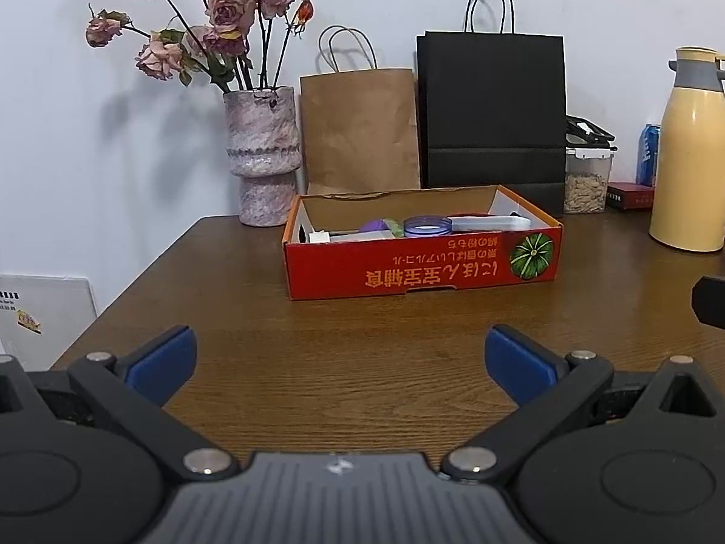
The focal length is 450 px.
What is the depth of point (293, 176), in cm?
80.9
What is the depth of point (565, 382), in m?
0.080
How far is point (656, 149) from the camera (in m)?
0.771
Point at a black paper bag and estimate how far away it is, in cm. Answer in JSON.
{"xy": [490, 92], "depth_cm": 71.0}
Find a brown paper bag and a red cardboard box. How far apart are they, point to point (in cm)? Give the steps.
Brown paper bag: at (359, 122), depth ~ 77.7 cm
Red cardboard box: at (481, 260), depth ~ 49.7 cm
Offset in the image plane ~ 24.7 cm
Depth offset = 77.7 - 49.7 = 28.0 cm
Straight-line distance = sqrt(offset in the image plane**2 + depth offset**2) = sqrt(24.7**2 + 28.0**2) = 37.3 cm
